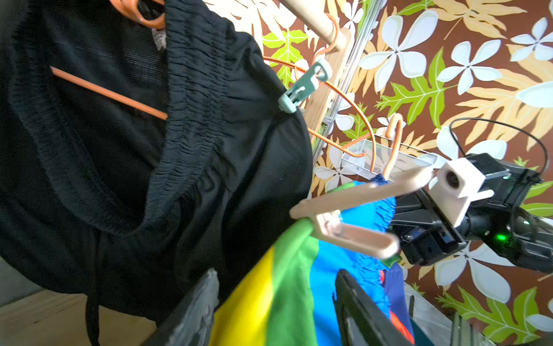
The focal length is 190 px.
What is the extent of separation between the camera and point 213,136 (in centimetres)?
17.5

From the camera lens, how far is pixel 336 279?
0.326ft

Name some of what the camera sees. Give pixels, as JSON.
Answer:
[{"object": "beige clothespin", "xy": [353, 194]}]

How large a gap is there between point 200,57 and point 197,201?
0.407ft

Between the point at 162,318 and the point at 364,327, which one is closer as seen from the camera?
the point at 364,327

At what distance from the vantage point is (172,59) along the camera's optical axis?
5.54 inches

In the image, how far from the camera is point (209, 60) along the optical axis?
0.152 metres

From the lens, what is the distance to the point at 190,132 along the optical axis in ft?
0.528

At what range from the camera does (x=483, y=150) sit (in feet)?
1.933

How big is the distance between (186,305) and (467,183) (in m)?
0.269

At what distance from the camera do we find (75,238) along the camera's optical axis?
9.75 inches

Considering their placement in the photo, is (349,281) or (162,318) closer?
(349,281)

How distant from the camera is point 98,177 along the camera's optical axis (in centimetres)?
22.8

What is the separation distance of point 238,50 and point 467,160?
26.0 centimetres

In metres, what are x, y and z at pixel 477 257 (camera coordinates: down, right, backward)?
(0.256, 0.644, -0.617)

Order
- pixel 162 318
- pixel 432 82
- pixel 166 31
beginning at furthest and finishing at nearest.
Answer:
1. pixel 432 82
2. pixel 162 318
3. pixel 166 31

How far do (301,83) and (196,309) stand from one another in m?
0.142

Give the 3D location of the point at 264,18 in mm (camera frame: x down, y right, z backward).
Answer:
(-381, -27, -516)
